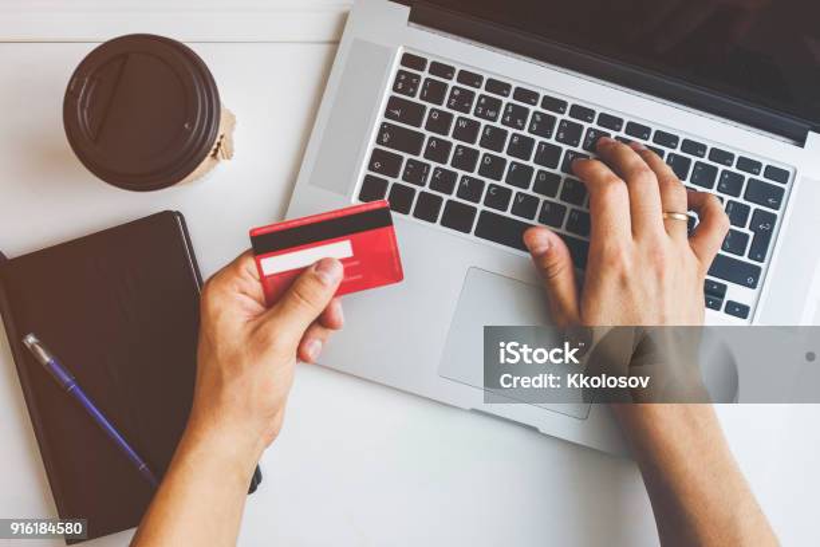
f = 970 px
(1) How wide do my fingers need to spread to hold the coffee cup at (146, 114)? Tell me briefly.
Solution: 93 mm, roughly.
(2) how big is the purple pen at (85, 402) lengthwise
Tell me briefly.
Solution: 129 mm or so.
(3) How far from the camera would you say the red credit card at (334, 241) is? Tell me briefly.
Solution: Maybe 600 mm.
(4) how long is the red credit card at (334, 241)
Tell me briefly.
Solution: close to 87 mm
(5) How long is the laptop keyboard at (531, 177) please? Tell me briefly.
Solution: Estimated 271 mm.
